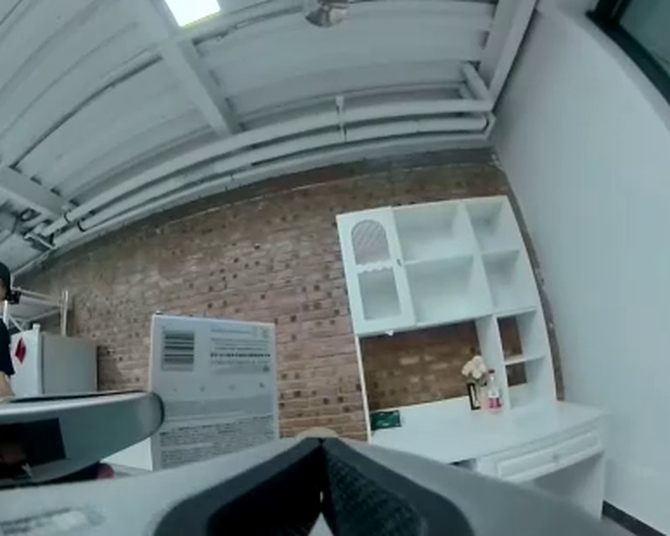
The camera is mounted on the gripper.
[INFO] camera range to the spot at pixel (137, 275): 6.1 feet
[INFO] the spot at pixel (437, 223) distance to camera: 5.3 feet
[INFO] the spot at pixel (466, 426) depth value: 3.3 feet
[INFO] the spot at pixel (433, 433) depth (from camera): 3.4 feet
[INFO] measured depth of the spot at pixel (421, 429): 3.6 feet
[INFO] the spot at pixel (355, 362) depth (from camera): 4.9 feet
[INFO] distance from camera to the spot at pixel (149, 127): 5.4 feet
